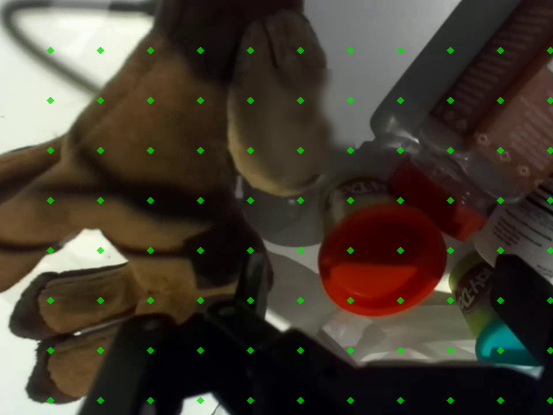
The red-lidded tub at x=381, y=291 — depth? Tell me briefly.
Maybe 16.5 centimeters.
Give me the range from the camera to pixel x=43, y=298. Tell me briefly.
18.7 centimeters or so.
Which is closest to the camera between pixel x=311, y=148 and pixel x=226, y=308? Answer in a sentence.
The closer one is pixel x=226, y=308.
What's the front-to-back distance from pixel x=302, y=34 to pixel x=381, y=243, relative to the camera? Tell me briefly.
Roughly 3.3 centimeters.
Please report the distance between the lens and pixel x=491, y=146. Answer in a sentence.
That's 15.1 centimeters.
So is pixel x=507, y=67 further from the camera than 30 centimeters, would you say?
No
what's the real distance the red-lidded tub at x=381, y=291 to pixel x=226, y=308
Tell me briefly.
Roughly 7.5 centimeters in a straight line.
